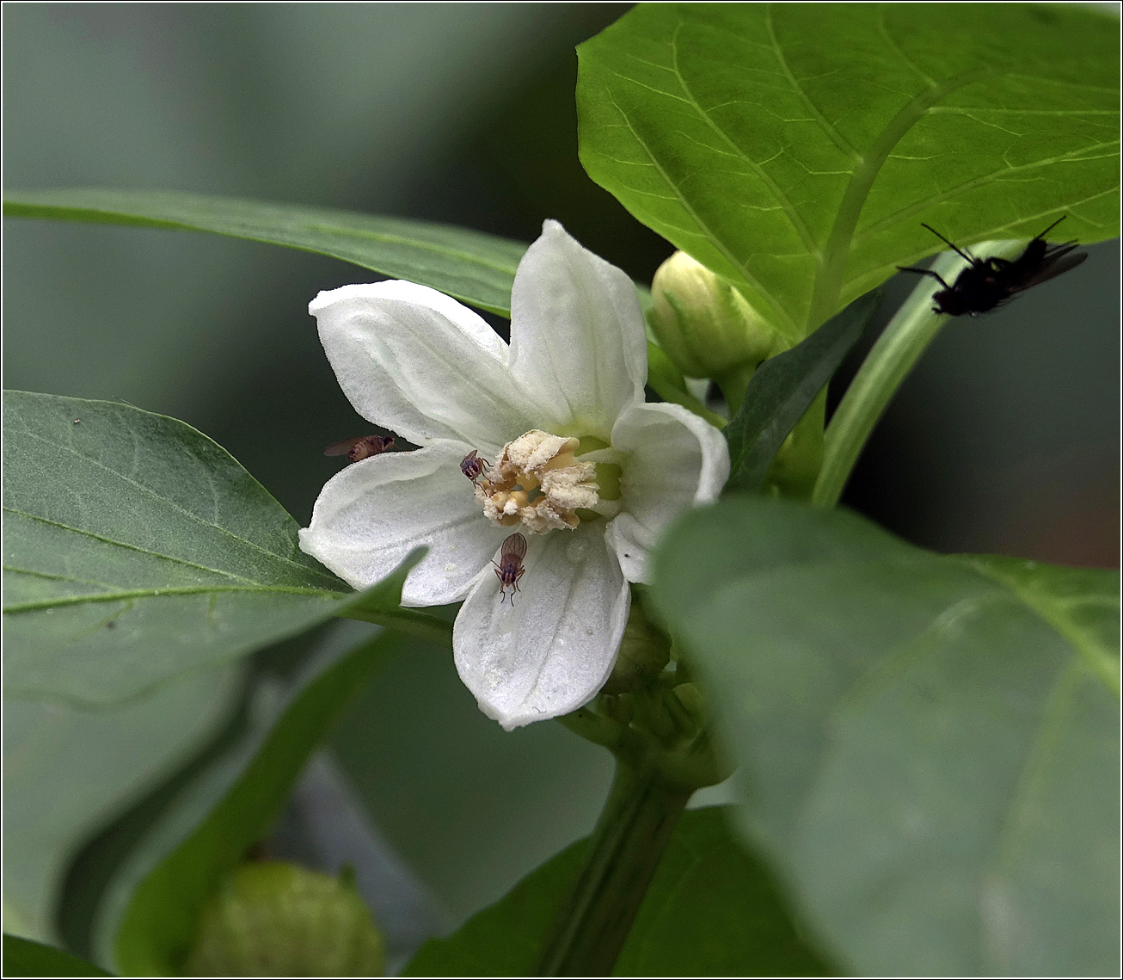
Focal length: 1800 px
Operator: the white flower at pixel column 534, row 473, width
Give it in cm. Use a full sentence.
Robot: The estimated width of the white flower at pixel column 534, row 473 is 2.3 cm.
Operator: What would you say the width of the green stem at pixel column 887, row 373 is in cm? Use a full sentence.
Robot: A gripper closing on the green stem at pixel column 887, row 373 needs an opening of about 0.2 cm.
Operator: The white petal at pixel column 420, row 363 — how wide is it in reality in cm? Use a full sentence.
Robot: The white petal at pixel column 420, row 363 has a width of 0.7 cm.
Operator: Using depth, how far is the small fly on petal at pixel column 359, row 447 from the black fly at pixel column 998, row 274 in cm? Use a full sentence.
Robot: Measured point to point, the small fly on petal at pixel column 359, row 447 and the black fly at pixel column 998, row 274 are 3.2 cm apart.
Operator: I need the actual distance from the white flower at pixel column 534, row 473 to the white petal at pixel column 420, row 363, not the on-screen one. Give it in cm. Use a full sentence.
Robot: The distance of the white flower at pixel column 534, row 473 from the white petal at pixel column 420, row 363 is about 0.7 cm.
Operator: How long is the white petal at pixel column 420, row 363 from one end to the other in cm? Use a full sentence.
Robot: Judging from the image, the white petal at pixel column 420, row 363 is about 1.2 cm long.
